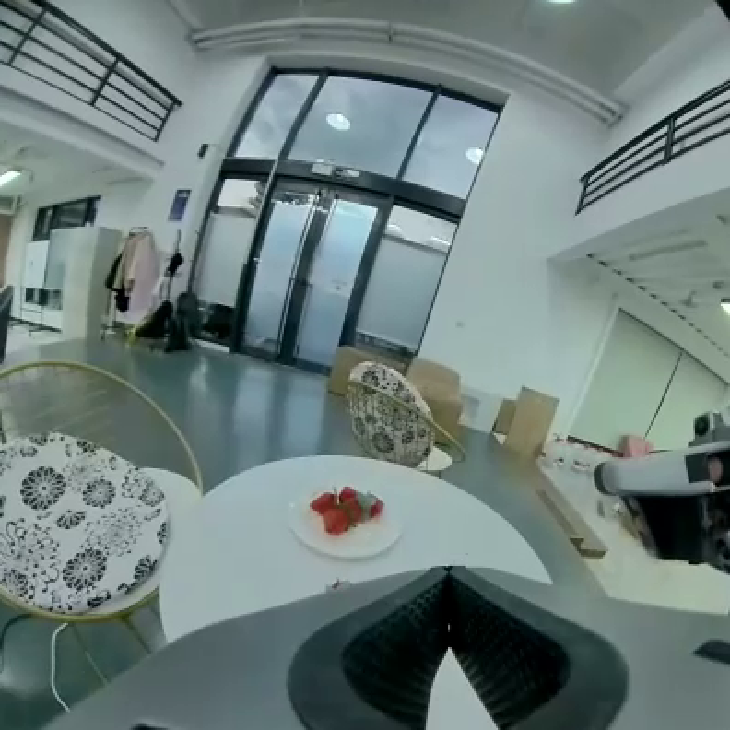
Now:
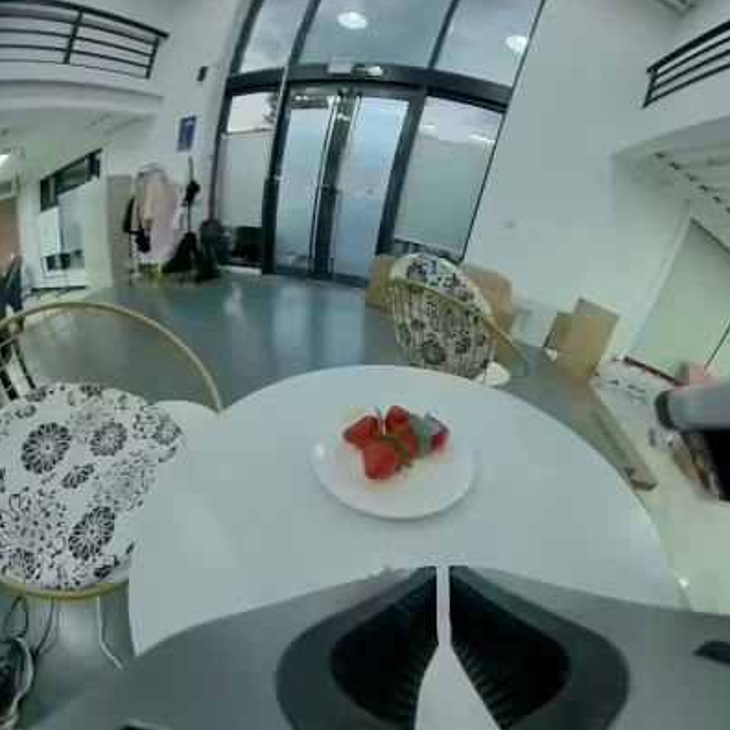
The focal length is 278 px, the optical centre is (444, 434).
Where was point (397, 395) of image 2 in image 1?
[349, 479]
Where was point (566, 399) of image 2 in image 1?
[514, 478]
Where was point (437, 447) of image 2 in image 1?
[375, 515]
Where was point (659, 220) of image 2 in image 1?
[589, 312]
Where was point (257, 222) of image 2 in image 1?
[231, 301]
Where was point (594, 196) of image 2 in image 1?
[532, 296]
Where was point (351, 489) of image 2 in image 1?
[314, 538]
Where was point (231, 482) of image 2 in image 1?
[233, 531]
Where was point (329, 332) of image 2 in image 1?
[289, 415]
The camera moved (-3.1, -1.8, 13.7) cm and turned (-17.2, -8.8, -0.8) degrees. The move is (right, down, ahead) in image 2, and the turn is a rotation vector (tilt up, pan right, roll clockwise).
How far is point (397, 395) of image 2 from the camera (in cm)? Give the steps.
Match in image 1: (349, 479)
Lens distortion: small
Corrected for the turn = (349, 479) rotated by (17.2, 8.8, 0.8) degrees = (395, 394)
Parallax in x = 395 - 397 = -2 px, too small to triangulate
Depth ~ 34.9 cm
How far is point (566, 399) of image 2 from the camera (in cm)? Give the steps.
Match in image 1: (514, 478)
Lens distortion: small
Corrected for the turn = (514, 478) rotated by (17.2, 8.8, 0.8) degrees = (562, 395)
Parallax in x = 562 - 566 = -4 px, too small to triangulate
Depth ~ 244.0 cm
